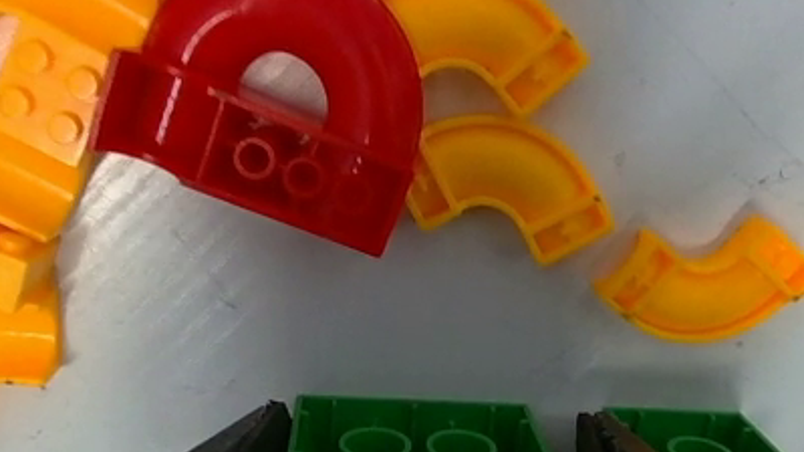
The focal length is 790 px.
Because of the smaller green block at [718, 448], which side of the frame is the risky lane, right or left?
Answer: Right
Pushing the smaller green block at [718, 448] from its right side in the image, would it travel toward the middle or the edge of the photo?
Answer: The middle
